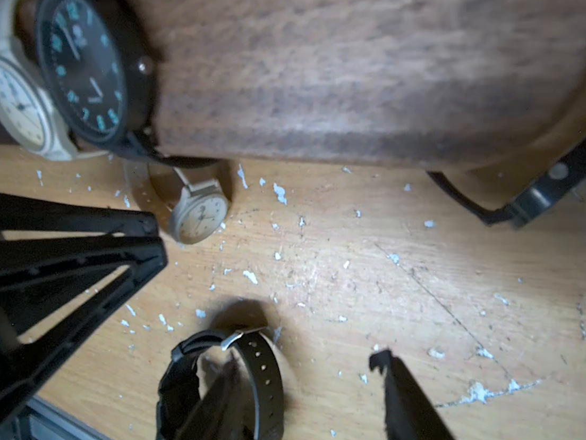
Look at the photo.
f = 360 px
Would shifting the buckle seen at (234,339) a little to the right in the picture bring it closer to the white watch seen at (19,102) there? no
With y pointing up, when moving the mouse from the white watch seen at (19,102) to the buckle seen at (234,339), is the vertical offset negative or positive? negative
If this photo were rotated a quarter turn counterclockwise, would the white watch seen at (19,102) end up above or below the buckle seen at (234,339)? below
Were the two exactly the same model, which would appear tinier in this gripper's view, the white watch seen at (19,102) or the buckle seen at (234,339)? the buckle
